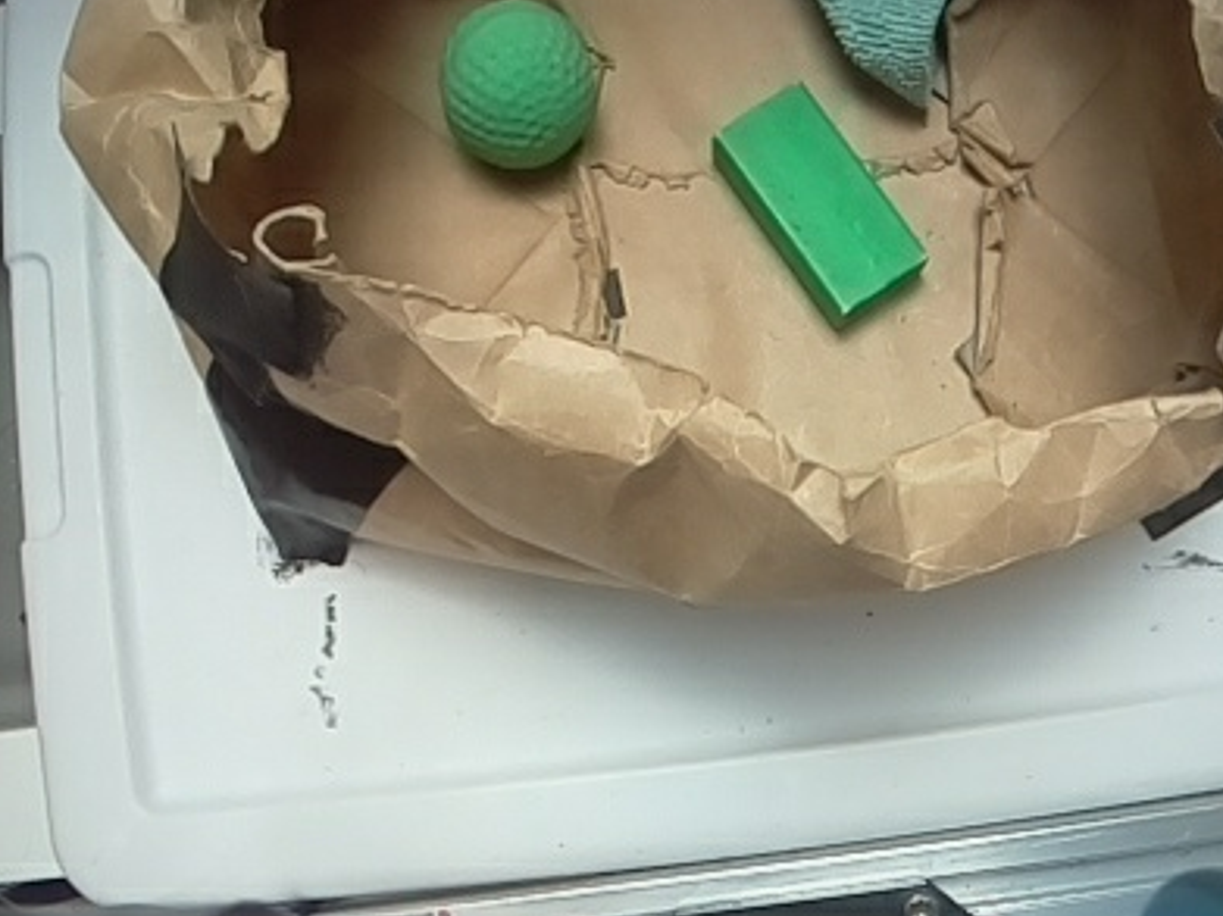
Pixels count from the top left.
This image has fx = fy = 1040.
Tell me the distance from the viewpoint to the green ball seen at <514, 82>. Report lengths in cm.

25.7 cm

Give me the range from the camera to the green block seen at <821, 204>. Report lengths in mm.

274 mm

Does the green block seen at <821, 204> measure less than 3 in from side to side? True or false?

true

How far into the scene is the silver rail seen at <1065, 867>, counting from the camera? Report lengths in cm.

27.3 cm

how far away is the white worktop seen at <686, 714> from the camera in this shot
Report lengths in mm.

279 mm

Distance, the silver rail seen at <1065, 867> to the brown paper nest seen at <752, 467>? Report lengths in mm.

169 mm

